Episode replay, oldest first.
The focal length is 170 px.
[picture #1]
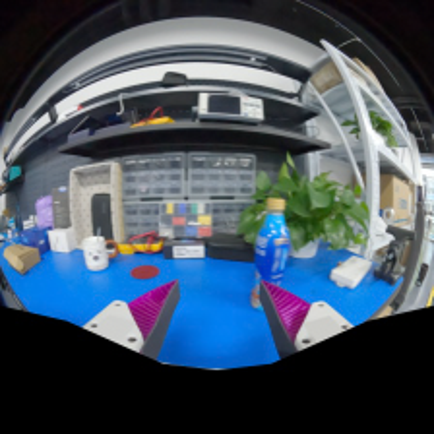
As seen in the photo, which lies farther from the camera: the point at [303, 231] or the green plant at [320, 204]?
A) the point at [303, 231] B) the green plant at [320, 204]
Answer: A) the point at [303, 231]
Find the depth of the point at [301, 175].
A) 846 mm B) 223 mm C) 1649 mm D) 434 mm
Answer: A) 846 mm
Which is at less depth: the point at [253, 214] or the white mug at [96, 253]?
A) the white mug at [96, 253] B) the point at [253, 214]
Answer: A) the white mug at [96, 253]
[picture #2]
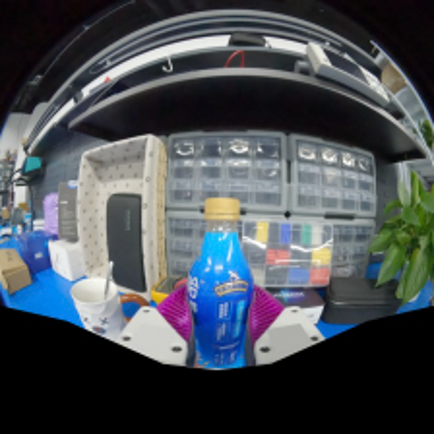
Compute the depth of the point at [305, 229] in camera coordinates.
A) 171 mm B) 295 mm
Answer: B) 295 mm
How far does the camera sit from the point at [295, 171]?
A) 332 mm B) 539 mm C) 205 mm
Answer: A) 332 mm
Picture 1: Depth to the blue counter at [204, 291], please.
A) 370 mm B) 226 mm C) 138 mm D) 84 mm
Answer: A) 370 mm
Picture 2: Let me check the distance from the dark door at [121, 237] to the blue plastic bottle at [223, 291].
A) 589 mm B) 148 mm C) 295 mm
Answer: C) 295 mm
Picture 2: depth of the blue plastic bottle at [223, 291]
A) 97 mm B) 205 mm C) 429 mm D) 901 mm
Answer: A) 97 mm
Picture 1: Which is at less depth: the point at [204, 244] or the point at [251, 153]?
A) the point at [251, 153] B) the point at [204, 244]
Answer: B) the point at [204, 244]
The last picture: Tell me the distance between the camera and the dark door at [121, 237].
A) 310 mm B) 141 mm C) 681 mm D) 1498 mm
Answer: A) 310 mm
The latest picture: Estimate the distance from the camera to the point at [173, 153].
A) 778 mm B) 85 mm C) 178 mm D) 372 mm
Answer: D) 372 mm
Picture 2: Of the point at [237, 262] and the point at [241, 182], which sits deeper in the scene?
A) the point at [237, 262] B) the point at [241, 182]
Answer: B) the point at [241, 182]
